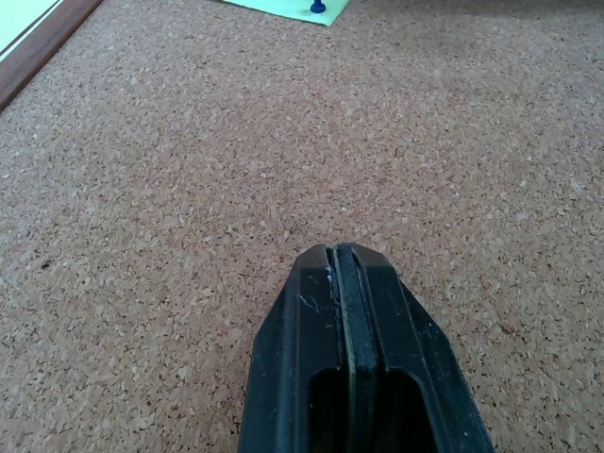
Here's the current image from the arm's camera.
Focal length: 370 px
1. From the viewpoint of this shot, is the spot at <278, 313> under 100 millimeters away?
Yes.
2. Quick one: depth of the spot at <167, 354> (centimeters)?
It's roughly 9.6 centimeters from the lens.
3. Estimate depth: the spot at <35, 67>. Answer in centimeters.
Somewhere near 16.4 centimeters.
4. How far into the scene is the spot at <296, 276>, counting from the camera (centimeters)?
Maybe 8.1 centimeters.
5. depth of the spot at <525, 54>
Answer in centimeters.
Roughly 16.3 centimeters.
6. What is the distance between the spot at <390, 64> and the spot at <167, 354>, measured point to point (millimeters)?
Around 141 millimeters, point to point.
